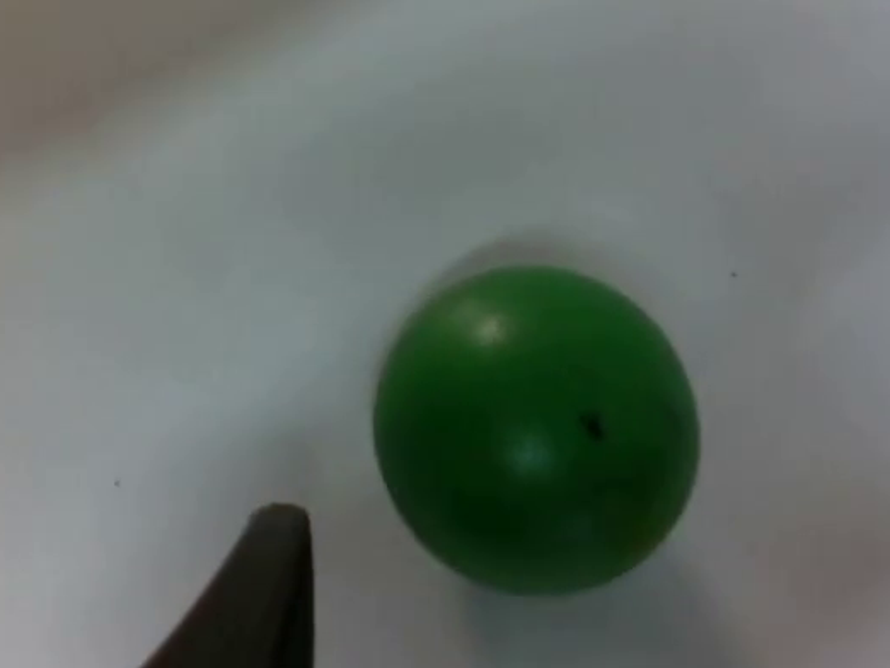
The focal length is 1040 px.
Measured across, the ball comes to 0.041 metres.
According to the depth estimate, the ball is 0.123 metres from the camera.
